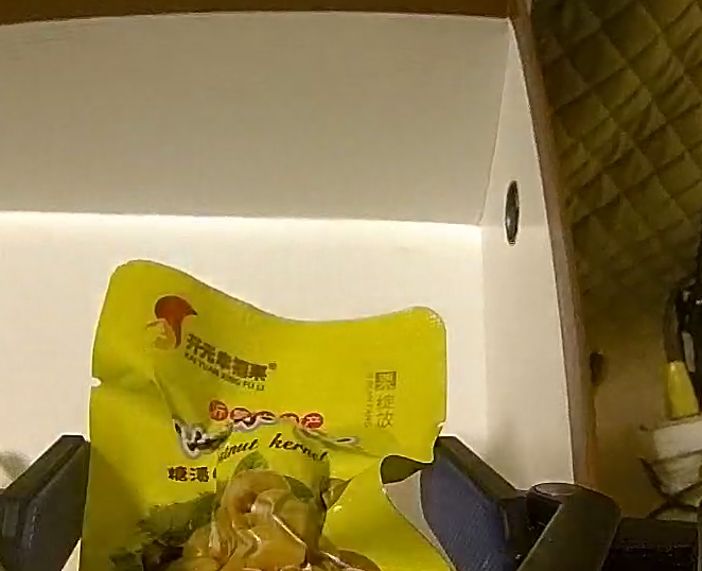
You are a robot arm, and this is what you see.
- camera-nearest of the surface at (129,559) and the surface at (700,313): the surface at (129,559)
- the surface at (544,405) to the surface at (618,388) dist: 48.4cm
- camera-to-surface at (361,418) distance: 15.5cm
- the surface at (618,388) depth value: 63.5cm
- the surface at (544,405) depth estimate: 18.8cm
